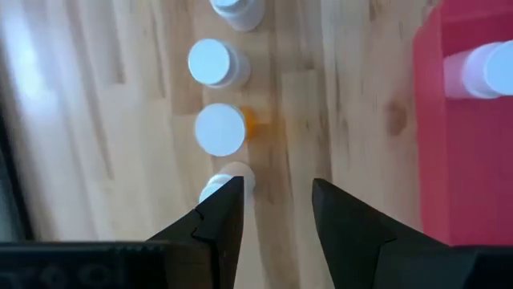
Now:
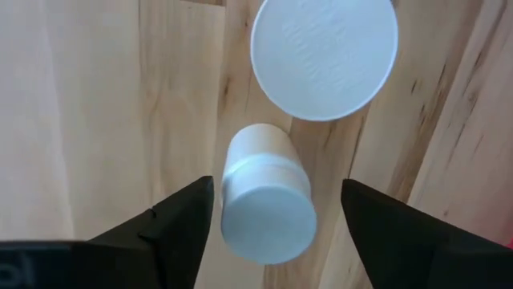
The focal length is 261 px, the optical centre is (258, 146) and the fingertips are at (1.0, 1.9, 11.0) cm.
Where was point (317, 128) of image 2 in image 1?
[262, 157]
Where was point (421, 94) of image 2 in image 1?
[313, 128]
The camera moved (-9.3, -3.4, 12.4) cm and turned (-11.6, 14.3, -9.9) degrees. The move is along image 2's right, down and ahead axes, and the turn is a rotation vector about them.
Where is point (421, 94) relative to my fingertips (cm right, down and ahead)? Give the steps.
In image 1: (313, 128)
Lens distortion: small
With the camera's turn undone = (313, 128) rotated by (11.6, -14.3, 9.9) degrees = (255, 79)
Shift in x = 255 - 421 = -166 px
Pixels from centre = 255 - 258 = -3 px
Depth = (focal length * move right - pixels from centre * move ahead) / shift = (261 * (-9.3) - (-3) * 12.4) / (-166) = (-2427.3 - (-37.2)) / (-166) = -2390.1 / (-166) = 14.4 cm
Right of the camera = (x - centre x) * depth / focal length = (421 - 258) * 14.4 / 261 = 9.0 cm
Down from the camera = (y - centre y) * depth / focal length = (94 - 146) * 14.4 / 261 = -2.9 cm
From the fingertips = (right, down, depth) - fingertips = (9.0, -2.9, 14.4) - (1.0, 1.9, 11.0) = (8.0, -4.8, 3.4) cm
Would the fingertips close on that exact spot? no
